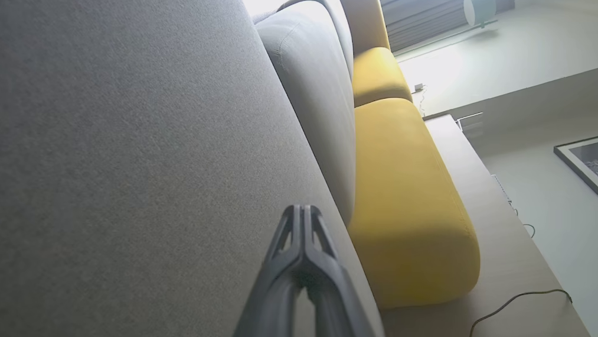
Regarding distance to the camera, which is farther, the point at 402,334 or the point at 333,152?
the point at 402,334

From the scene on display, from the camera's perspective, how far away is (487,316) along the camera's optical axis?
81.6 cm

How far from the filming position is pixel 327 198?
1.672ft

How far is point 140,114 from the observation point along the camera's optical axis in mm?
176

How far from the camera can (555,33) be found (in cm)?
230.6

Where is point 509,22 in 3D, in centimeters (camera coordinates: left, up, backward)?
(-212.5, 147.6, -291.7)

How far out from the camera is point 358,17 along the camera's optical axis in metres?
2.648

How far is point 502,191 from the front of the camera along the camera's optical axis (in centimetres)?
121.0

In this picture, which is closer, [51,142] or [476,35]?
[51,142]

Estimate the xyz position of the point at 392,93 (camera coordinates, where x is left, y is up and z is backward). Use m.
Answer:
(-0.580, 0.464, -1.810)

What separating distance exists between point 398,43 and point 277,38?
3405 millimetres

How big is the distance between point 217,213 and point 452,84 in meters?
2.457

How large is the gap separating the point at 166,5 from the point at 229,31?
0.098 m

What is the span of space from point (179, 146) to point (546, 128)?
7.692 ft

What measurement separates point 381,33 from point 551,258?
7.334 feet

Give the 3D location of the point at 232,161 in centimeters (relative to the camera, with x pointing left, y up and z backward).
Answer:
(5.6, 0.6, -24.8)

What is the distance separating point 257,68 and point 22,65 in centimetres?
25.8

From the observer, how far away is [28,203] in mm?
116

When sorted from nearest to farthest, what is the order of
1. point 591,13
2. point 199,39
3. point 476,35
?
1. point 199,39
2. point 591,13
3. point 476,35

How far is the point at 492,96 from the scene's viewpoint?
6.109 ft

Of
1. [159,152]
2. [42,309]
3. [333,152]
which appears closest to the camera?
[42,309]

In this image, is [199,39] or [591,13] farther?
[591,13]

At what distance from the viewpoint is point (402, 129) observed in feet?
4.381
